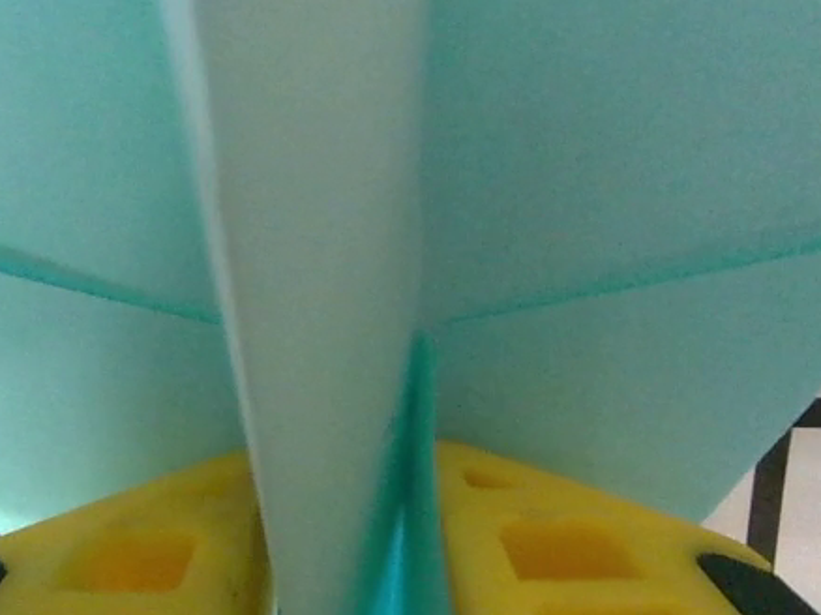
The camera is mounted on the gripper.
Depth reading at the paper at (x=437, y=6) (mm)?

76

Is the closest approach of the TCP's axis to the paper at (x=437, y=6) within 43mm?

no

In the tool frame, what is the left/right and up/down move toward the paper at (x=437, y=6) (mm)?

right 9 and up 57

